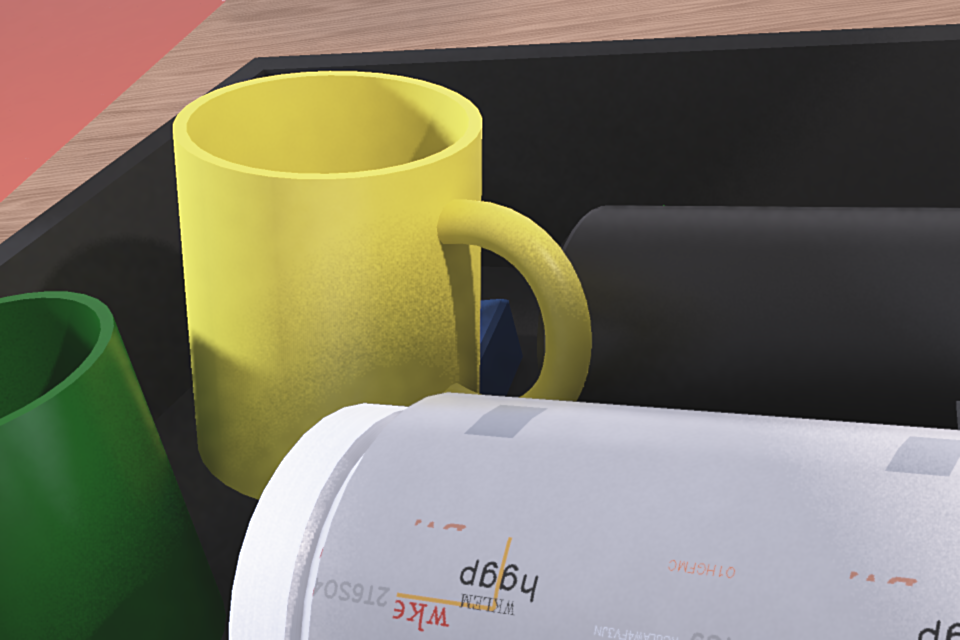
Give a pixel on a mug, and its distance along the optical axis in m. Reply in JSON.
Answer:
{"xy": [344, 259], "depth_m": 0.365}

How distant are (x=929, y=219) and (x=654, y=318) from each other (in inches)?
2.52

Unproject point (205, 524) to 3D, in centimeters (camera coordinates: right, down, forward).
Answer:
(-7.4, 5.5, 45.7)

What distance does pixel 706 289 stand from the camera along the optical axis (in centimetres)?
38.0

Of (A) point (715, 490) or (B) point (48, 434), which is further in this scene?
(B) point (48, 434)

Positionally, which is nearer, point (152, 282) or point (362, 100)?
point (362, 100)

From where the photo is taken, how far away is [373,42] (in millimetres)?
796

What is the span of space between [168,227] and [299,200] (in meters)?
0.17

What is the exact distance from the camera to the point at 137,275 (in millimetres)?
506

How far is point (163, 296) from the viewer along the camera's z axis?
51.6 centimetres

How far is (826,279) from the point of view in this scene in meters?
0.37

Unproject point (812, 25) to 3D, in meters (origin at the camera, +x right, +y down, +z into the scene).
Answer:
(0.134, -0.118, 0.682)

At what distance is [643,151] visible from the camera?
502mm

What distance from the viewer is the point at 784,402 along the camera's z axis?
371 millimetres

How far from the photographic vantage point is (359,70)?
53.5 cm

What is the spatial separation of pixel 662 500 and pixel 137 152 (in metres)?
0.30

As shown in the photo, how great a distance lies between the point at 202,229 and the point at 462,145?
6.0 centimetres

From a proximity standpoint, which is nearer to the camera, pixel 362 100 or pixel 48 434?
pixel 48 434
